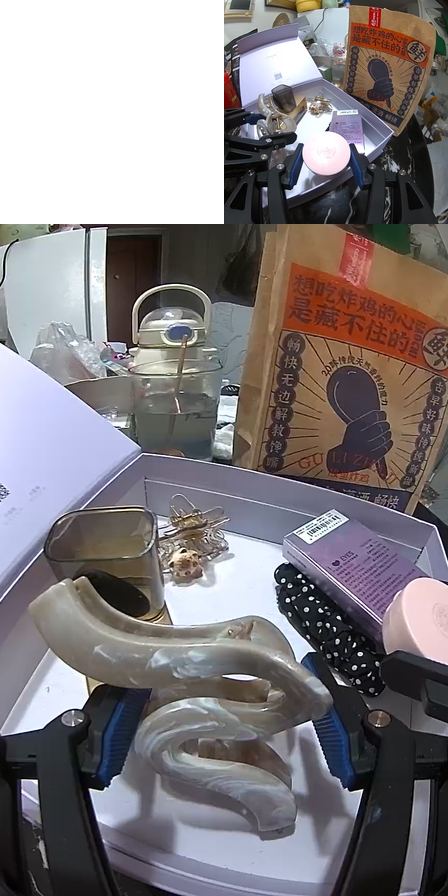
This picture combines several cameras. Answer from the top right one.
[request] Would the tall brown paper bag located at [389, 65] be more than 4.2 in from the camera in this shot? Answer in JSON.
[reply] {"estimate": true}
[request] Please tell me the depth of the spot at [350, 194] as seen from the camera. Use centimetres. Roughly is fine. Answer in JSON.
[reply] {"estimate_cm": 12}
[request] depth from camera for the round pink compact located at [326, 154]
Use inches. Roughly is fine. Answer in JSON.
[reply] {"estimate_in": 4}
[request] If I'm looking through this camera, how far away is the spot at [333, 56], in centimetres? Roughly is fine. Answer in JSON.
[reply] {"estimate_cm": 31}
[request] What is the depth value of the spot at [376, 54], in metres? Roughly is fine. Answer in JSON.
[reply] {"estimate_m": 0.15}
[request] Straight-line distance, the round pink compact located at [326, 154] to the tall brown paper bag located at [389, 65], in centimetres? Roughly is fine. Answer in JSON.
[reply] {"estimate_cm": 16}
